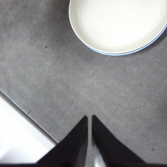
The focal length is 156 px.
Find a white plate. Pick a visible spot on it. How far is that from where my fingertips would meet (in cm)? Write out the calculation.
Where the fingertips would meet: at (90, 120), depth ~ 12.3 cm
White plate: at (121, 24), depth ~ 33.3 cm
Forward = object depth - fingertip depth = 33.3 - 12.3 = 21.0 cm
Right of the fingertips ~ 6.7 cm
Down from the fingertips ~ -15.4 cm
Total distance = sqrt(forward**2 + right**2 + down**2) = sqrt(21.0**2 + 6.7**2 + (-15.4)**2) = 26.9 cm
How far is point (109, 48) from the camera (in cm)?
32.1
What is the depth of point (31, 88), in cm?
36.8
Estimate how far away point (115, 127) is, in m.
0.301
